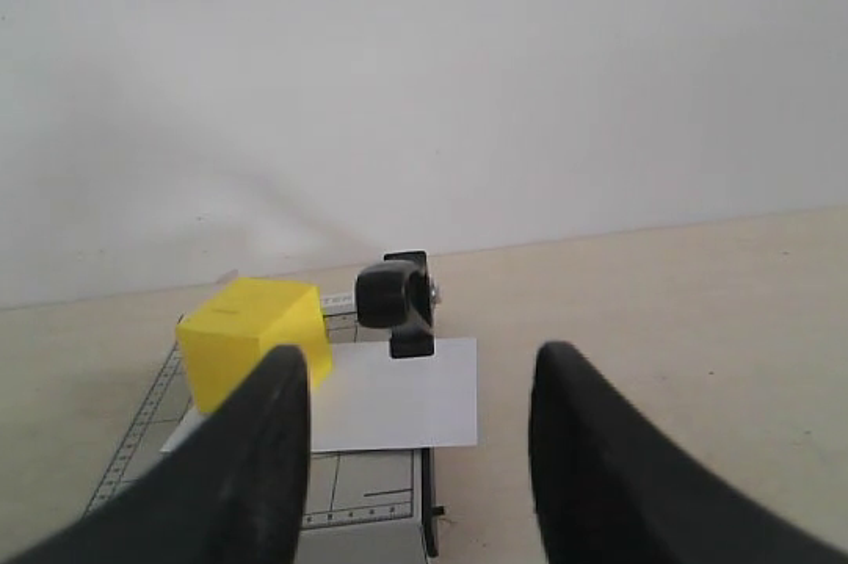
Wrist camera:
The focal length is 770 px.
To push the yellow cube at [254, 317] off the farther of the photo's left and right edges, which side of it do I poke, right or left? Left.
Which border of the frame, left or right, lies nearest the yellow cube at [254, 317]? Left.
